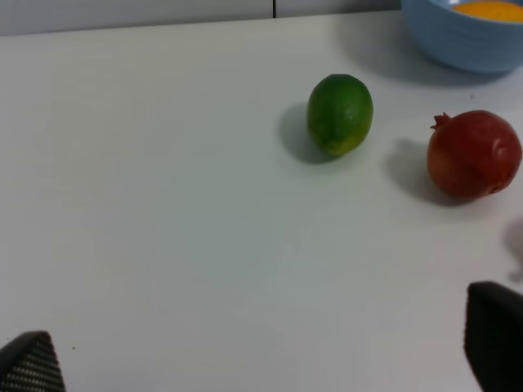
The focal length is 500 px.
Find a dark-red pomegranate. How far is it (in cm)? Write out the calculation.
Pixel: (475, 147)
Endpoints: (474, 111), (474, 198)
Size in pixels = 198 − 111 = 87 px
Physical size ≈ 7.2 cm
Distance from the camera = focal length × physical size / size in pixels = 500 × 7.2 / 87 = 41.4 cm
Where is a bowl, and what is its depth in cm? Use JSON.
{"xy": [472, 44], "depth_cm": 50.1}
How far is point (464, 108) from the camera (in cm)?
52.7
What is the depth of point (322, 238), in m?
0.422
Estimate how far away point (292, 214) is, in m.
0.439
